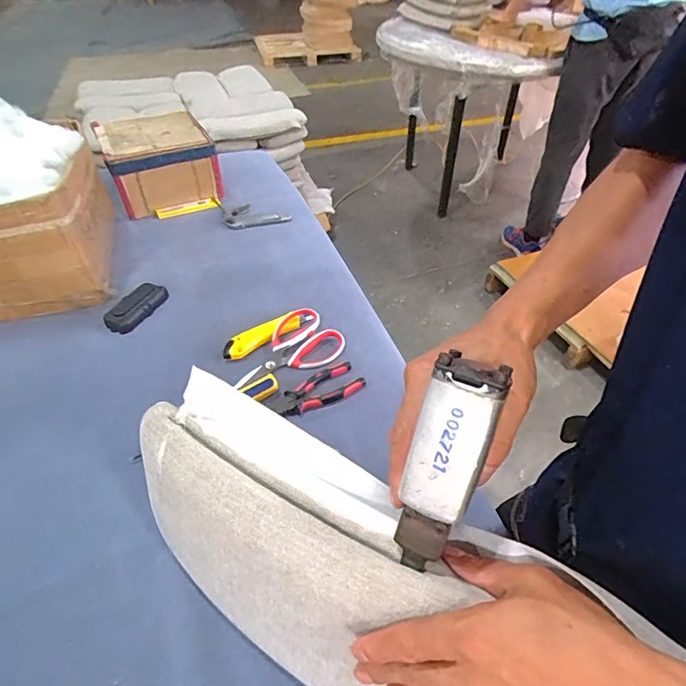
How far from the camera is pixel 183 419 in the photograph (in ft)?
1.193

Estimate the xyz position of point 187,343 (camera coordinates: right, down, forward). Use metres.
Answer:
(-0.243, 0.001, 0.697)

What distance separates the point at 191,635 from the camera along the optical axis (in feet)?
1.388

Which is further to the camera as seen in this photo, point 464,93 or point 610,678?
point 464,93

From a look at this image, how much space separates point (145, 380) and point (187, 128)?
666 mm

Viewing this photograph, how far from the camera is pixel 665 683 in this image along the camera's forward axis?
198 millimetres

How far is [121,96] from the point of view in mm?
2158

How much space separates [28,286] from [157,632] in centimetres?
55.6

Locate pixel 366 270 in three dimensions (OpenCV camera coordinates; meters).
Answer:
(0.110, -0.337, 2.095)

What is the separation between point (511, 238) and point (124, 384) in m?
1.973

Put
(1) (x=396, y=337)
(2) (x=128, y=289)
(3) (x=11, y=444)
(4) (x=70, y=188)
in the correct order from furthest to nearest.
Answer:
(1) (x=396, y=337) → (2) (x=128, y=289) → (4) (x=70, y=188) → (3) (x=11, y=444)

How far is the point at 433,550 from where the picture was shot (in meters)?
0.274

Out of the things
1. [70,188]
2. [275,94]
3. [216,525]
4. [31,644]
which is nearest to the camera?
[216,525]

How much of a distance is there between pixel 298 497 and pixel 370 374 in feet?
1.151

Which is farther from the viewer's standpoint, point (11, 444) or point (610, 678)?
point (11, 444)

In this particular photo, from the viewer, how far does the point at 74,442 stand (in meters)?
0.567

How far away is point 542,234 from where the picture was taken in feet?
6.692

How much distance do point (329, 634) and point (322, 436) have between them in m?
0.280

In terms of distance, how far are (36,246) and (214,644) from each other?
23.08 inches

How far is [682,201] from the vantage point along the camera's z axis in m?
0.239

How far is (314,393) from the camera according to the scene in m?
0.620

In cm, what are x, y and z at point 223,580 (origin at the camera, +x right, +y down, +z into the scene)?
(-10.0, 19.9, 37.6)

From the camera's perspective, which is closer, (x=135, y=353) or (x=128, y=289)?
(x=135, y=353)
